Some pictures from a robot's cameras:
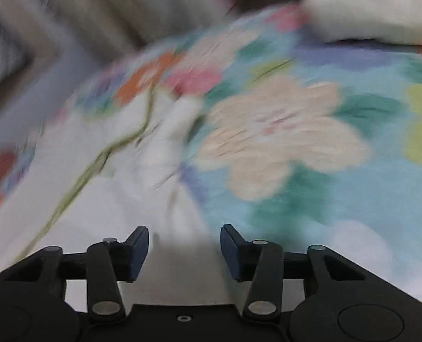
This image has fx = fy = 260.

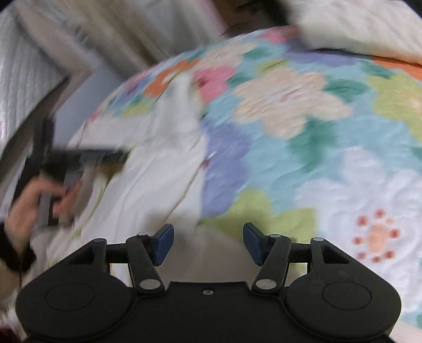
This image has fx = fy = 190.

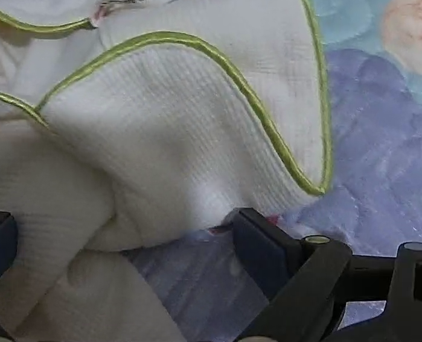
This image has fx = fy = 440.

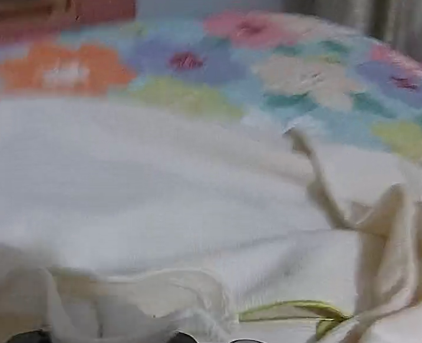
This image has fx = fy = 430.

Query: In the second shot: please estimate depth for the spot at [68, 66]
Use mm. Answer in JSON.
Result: {"estimate_mm": 828}
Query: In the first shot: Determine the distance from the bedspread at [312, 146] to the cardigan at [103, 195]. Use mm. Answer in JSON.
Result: {"estimate_mm": 212}
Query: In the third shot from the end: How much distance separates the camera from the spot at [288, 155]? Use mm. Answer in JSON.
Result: {"estimate_mm": 173}
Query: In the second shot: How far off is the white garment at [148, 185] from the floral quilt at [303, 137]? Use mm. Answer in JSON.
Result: {"estimate_mm": 188}
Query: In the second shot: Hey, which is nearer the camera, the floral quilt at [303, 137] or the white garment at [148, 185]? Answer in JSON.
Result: {"estimate": "floral quilt"}
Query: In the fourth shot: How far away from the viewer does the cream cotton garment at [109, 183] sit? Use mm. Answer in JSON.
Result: {"estimate_mm": 329}
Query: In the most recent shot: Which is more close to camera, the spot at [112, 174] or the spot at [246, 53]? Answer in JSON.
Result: {"estimate": "spot at [112, 174]"}
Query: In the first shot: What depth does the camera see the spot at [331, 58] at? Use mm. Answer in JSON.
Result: {"estimate_mm": 247}
